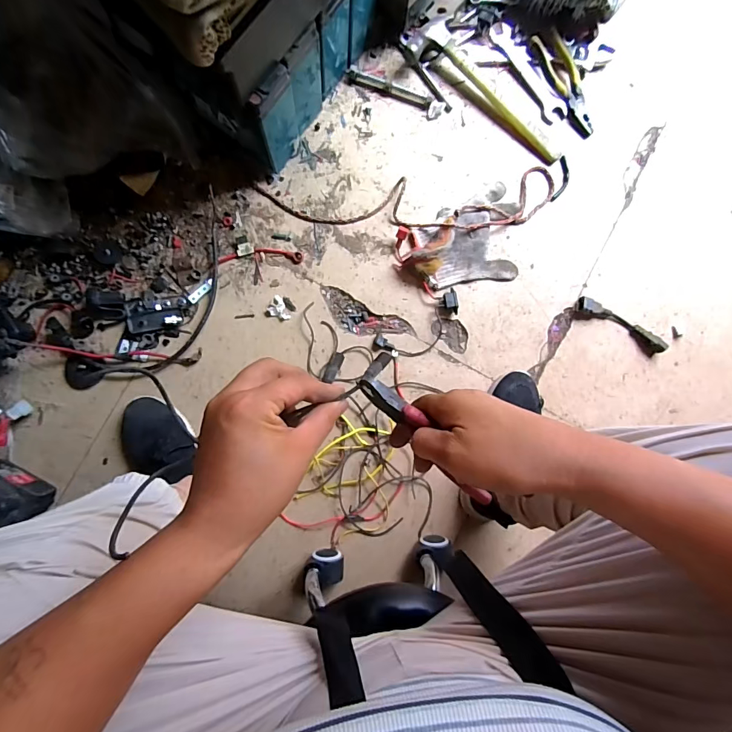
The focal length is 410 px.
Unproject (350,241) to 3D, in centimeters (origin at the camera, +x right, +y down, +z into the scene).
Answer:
(-2.6, -21.4, 70.2)

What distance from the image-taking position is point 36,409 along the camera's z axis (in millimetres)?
645

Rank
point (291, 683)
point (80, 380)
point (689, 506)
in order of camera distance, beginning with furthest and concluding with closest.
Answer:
point (80, 380) > point (291, 683) > point (689, 506)

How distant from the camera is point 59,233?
25.16 inches

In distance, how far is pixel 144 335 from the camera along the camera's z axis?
659 millimetres

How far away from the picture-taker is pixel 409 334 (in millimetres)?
703

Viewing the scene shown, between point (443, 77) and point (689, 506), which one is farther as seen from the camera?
point (443, 77)

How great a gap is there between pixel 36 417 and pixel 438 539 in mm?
668

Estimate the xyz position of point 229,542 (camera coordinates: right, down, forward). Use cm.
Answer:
(-7.8, 10.1, 23.5)

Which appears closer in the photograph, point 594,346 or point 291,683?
point 291,683

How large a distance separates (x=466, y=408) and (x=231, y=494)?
0.511 feet

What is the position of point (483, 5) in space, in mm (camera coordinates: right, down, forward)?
(208, -641, 727)

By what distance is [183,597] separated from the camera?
22.5 cm

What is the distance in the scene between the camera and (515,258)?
0.724 metres

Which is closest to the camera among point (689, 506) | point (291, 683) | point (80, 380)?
point (689, 506)

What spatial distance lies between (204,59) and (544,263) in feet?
1.921

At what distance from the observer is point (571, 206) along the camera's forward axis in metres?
0.736

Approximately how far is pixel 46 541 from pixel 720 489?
0.456 metres

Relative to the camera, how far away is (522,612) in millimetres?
364

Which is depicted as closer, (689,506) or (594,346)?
(689,506)

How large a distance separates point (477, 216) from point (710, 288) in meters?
0.442

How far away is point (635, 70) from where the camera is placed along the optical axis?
0.752m

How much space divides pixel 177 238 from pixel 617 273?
768 mm
